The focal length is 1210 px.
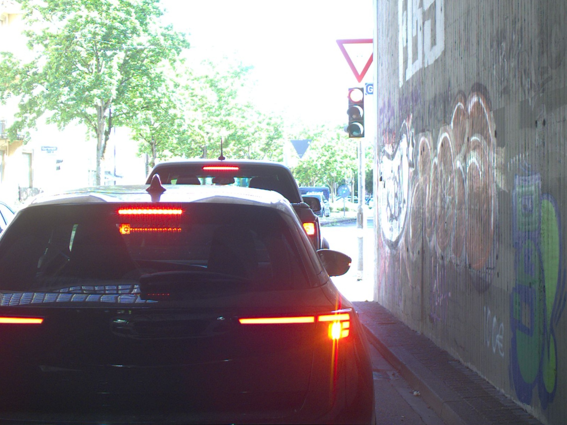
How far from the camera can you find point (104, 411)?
170 inches

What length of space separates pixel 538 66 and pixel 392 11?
754cm

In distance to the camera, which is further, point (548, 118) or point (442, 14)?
point (442, 14)

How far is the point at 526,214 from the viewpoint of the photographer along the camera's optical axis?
8.00 metres

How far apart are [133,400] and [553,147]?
12.4ft

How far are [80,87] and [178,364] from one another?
50.6 m

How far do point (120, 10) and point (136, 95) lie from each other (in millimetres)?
4094

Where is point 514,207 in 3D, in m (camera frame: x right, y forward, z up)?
(1.59, 8.39, 0.03)

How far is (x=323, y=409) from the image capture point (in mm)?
4462

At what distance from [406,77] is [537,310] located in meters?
6.39

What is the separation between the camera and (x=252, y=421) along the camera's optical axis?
172 inches

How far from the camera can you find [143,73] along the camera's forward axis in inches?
2334

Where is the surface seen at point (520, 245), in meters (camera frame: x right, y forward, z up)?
(1.59, 8.20, -0.22)

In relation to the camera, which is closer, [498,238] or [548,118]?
[548,118]

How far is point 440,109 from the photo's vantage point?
11452mm

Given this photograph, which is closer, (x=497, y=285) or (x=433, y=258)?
(x=497, y=285)

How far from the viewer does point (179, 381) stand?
172 inches

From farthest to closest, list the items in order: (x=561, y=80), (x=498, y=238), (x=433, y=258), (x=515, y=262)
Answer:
(x=433, y=258)
(x=498, y=238)
(x=515, y=262)
(x=561, y=80)

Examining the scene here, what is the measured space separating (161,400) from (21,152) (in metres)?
61.3

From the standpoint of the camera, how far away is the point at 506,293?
8.61m

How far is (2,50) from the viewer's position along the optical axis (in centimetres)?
6165

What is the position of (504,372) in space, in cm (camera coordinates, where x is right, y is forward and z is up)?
(157, 868, -113)

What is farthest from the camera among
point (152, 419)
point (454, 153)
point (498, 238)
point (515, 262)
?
point (454, 153)
